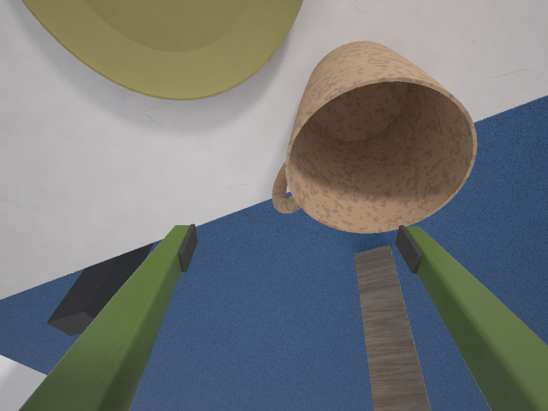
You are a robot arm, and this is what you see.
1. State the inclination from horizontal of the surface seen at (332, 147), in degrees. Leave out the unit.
84
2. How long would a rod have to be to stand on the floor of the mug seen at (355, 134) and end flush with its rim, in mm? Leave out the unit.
94
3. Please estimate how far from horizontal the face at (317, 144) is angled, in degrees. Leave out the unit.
84
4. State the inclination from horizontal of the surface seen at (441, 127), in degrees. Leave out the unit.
86
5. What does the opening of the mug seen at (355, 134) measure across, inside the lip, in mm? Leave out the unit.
86
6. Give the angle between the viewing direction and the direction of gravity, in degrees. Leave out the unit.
41
